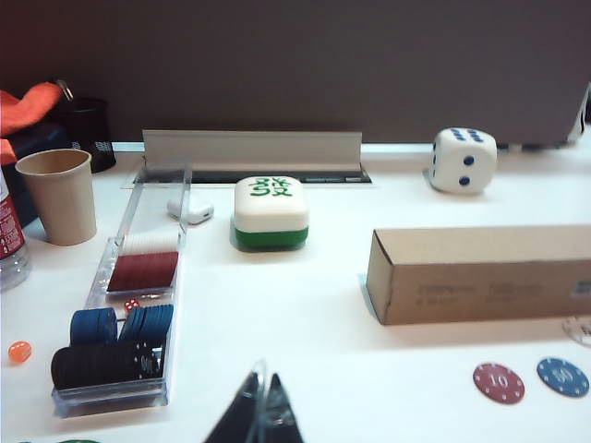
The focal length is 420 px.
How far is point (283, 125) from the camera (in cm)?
74.6
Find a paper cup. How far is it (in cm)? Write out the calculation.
Pixel: (57, 196)
Edge pixels: (52, 149), (60, 246)
Apparent size = √((60 − 52)² + (246 − 149)²) = 97 px
Real size ≈ 11.2 cm
Depth = focal length × real size / apparent size = 420 × 11.2 / 97 = 48.5 cm
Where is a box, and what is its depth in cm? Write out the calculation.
Pixel: (480, 272)
Edge pixels: (476, 227), (477, 320)
Apparent size = √((477 − 476)² + (320 − 227)²) = 93 px
Real size ≈ 9.1 cm
Depth = focal length × real size / apparent size = 420 × 9.1 / 93 = 41.1 cm
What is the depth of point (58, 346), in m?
0.35
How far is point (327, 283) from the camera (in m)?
0.44
